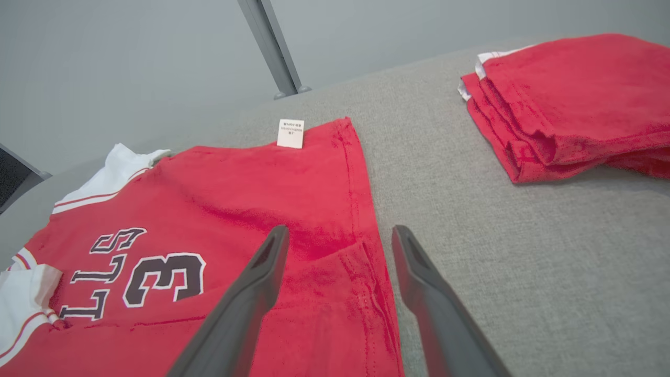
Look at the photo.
Operator: Who's farther from the camera here, point 370,324 or point 239,184? Answer in JSON.
Robot: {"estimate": "point 239,184"}
Operator: Point 524,90 — depth (centimeters)? Answer in JSON.
Robot: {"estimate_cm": 20.8}
Operator: depth of point 606,122
Give it in centimeters. Answer in JSON.
Robot: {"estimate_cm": 15.6}
Operator: What's the 3D distance point 239,184 to point 370,324 (centimeters)? Answer in JSON.
Robot: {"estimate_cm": 16.7}
Operator: Okay, point 595,79 versus point 68,130: which one's closer to the camera? Answer in JSON.
Robot: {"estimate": "point 595,79"}
Operator: Find the distance between point 455,332 and the camera. Give it in centimeters. Answer in JSON.
Robot: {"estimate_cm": 6.4}
